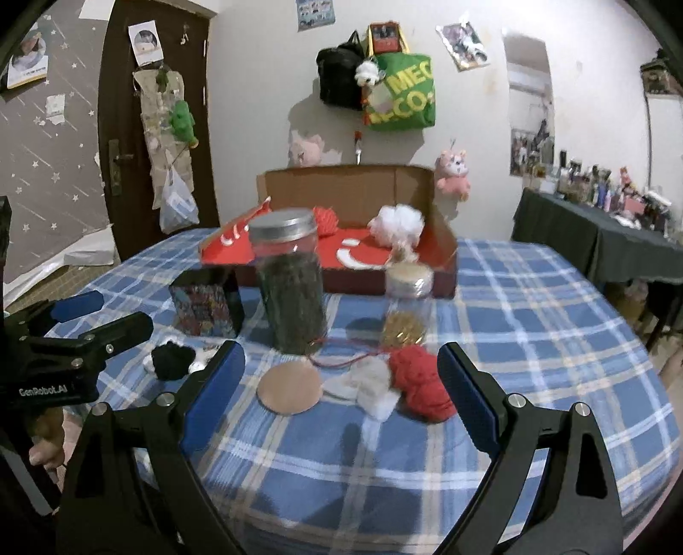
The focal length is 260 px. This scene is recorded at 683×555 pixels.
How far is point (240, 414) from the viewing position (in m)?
0.17

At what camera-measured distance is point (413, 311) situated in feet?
0.70

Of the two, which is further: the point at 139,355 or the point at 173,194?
the point at 173,194

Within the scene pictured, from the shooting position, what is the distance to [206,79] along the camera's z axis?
1.18 m

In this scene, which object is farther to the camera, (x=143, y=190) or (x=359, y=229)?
(x=143, y=190)

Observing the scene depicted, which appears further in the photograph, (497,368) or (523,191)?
(523,191)

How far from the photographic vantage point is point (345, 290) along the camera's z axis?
325 millimetres

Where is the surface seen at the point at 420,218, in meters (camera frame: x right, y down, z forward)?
(0.145, -0.096, 0.447)

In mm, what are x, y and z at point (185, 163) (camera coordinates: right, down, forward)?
(-841, -592, 1170)

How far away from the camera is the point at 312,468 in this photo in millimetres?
136

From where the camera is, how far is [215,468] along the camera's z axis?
12.8cm

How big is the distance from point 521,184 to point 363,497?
59.36 inches

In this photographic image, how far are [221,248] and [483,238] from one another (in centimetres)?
134.5

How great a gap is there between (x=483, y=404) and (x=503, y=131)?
4.773ft

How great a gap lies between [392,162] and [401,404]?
127.2 cm

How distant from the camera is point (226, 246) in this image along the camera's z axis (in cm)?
41.8

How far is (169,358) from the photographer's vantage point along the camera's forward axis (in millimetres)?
190

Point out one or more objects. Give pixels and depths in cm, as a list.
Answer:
- red pom-pom (421,381): 17.0 cm
